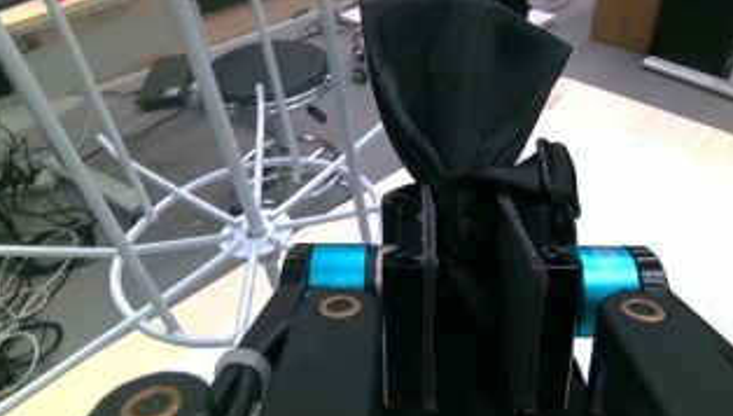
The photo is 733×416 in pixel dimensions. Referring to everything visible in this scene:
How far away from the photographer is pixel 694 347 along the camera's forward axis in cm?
5.8

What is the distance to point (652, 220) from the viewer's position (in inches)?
17.96

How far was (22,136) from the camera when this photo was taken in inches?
76.20

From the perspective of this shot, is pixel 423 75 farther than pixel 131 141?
No

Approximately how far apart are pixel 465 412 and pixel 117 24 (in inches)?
74.27

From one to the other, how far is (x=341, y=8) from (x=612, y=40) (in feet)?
4.558

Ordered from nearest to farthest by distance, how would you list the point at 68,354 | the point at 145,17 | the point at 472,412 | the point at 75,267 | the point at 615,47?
the point at 472,412, the point at 68,354, the point at 75,267, the point at 145,17, the point at 615,47

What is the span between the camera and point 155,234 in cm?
154.3

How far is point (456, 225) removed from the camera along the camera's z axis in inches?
3.30

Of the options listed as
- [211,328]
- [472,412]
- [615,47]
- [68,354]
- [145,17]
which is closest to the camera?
[472,412]

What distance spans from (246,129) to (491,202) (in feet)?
6.238

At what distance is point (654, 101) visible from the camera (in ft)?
5.971

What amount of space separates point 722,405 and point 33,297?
161.6 centimetres

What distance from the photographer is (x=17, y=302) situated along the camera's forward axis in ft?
4.504

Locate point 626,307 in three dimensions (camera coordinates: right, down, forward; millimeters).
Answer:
(36, 14, 67)

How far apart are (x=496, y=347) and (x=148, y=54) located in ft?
6.422

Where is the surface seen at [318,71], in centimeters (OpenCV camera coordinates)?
(-10.9, -31.9, 119.5)

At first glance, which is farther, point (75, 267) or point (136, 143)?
point (136, 143)

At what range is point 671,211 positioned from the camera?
18.19 inches

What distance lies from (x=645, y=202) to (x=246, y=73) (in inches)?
38.76

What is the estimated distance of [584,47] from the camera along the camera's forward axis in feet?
7.263

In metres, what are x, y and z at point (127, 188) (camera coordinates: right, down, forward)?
(-0.721, -0.061, 1.604)

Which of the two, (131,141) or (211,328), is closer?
(211,328)
